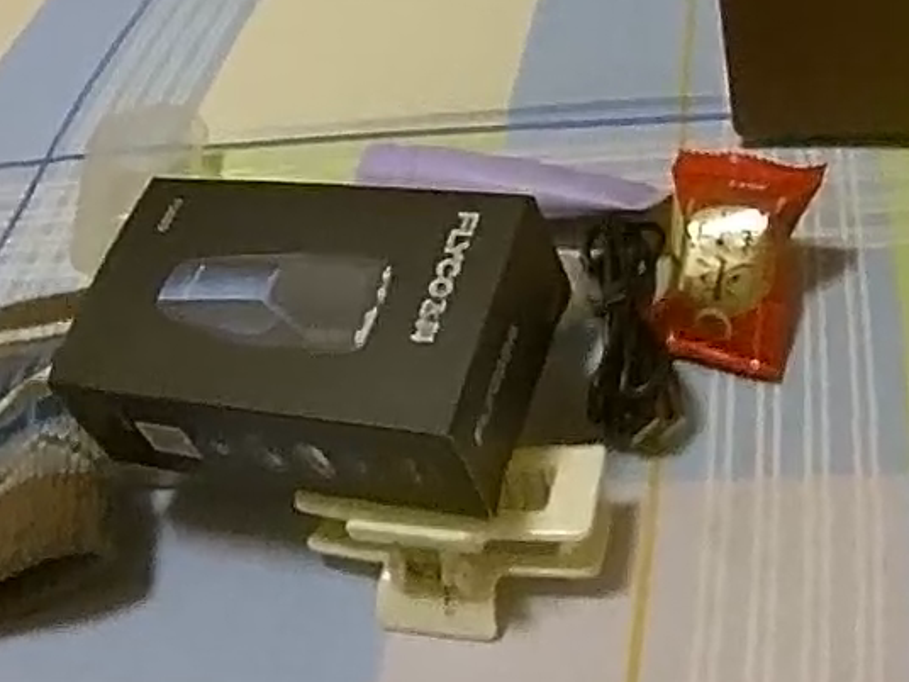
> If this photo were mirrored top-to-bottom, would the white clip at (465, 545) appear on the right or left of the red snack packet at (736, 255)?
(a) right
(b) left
(b) left
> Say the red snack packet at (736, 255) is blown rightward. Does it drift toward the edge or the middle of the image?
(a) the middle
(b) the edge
(b) the edge
